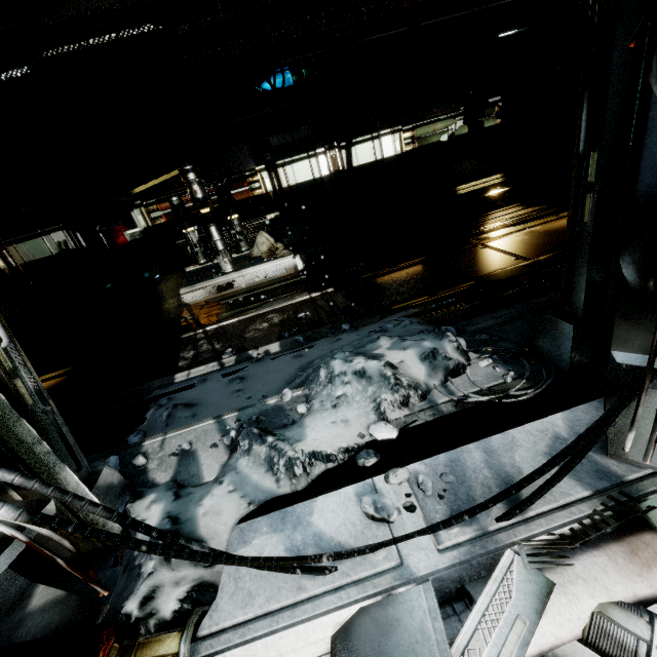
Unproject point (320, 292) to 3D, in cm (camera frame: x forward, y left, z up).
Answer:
(645, 15, 72)

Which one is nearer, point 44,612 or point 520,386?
point 44,612

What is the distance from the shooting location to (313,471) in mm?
2246

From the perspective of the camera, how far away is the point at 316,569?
1694mm

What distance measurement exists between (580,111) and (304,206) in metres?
8.06

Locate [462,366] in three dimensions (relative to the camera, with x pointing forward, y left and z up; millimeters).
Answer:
(2750, -1121, -322)

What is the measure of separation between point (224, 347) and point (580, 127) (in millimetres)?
4989

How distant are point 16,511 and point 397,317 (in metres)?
4.24

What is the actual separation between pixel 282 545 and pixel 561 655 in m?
1.36

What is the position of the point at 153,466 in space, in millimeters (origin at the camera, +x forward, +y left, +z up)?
(2729, 1454, -1147)

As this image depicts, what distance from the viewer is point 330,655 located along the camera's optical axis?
4.95 feet

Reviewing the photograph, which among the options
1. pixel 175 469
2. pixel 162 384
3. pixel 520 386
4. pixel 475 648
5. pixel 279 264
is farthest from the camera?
pixel 279 264

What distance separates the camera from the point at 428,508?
6.10 feet

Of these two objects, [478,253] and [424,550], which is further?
[478,253]

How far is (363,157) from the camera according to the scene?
9.07m

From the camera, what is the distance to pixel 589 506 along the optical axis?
1.67 metres

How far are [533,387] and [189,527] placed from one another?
253cm

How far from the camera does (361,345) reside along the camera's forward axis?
3859 mm

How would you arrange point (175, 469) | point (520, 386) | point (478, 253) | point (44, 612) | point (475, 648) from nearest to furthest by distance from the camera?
point (475, 648), point (44, 612), point (520, 386), point (175, 469), point (478, 253)

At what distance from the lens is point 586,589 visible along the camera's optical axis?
1.39m

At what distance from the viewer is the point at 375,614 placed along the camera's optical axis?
1.50 metres

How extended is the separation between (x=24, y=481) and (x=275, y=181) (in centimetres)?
893

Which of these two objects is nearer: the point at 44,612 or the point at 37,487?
the point at 37,487
